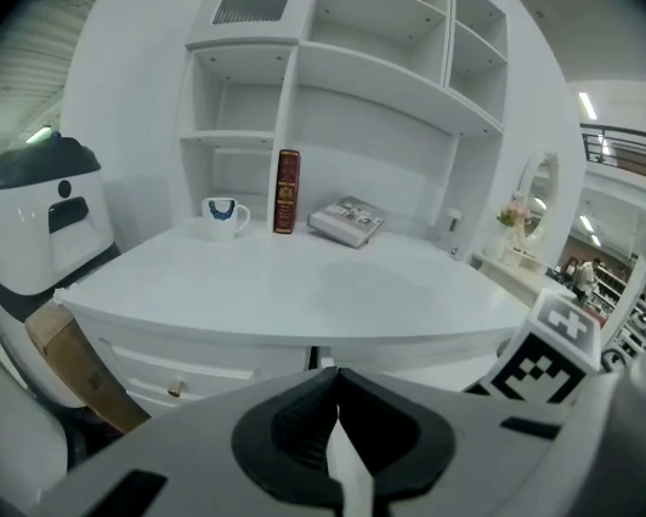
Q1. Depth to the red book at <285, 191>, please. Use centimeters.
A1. About 48.3 cm.

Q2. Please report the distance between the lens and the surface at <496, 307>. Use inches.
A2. About 11.8 in.

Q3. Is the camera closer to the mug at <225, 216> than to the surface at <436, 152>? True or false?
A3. True.

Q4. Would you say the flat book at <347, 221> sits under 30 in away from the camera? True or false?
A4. True.

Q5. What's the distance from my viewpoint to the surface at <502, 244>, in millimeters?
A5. About 769 mm.

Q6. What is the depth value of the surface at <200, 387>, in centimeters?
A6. About 21.6 cm.

